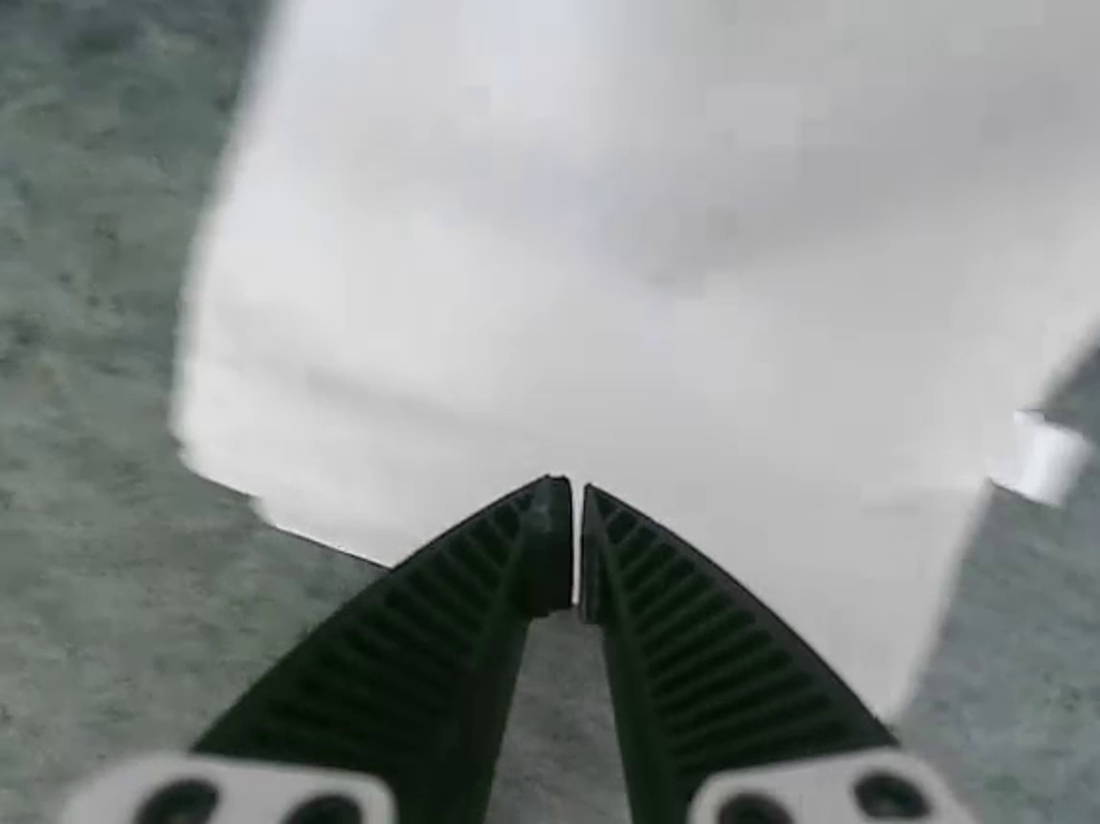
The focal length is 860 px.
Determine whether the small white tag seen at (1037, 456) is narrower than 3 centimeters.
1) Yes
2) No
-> 1
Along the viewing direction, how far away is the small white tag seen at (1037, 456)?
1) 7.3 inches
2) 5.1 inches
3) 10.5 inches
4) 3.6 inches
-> 1
